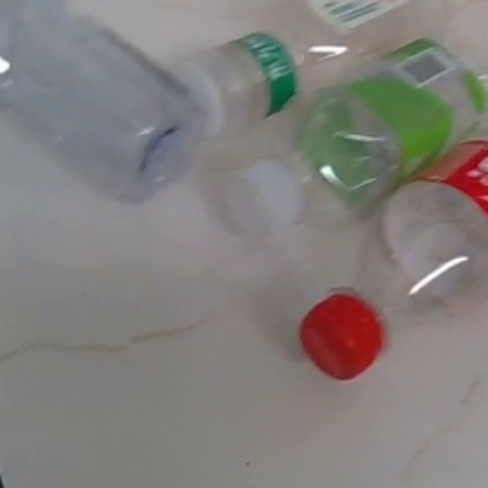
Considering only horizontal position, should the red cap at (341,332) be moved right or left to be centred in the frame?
left
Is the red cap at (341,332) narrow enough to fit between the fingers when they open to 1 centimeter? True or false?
false
